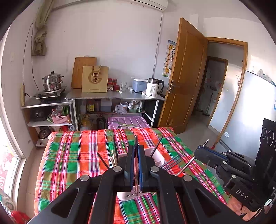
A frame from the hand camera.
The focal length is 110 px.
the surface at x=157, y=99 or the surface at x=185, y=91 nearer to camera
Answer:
the surface at x=157, y=99
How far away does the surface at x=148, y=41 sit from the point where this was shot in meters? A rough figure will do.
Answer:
1.3 m
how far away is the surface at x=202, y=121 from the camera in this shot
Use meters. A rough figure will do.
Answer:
2.8 m
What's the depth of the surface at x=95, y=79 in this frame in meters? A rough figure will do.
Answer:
1.1 m
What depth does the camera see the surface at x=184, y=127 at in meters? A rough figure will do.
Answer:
2.0 m
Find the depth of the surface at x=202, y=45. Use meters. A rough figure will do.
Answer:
1.1 m
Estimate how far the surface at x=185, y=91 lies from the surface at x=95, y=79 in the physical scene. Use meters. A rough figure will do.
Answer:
1.3 m
